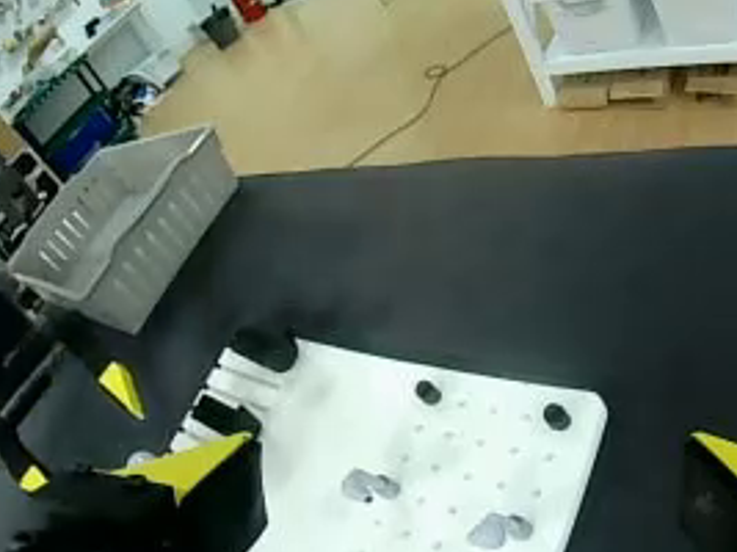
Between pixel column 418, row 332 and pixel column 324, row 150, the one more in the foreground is pixel column 418, row 332.
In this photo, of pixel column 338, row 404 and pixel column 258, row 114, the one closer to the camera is pixel column 338, row 404.
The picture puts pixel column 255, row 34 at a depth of 403.3 centimetres.
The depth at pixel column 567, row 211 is 37.6 centimetres.
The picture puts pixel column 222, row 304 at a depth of 52.3 centimetres.
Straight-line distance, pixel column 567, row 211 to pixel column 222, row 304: 31.3 centimetres.
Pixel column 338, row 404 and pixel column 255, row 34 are 419.1 centimetres apart.
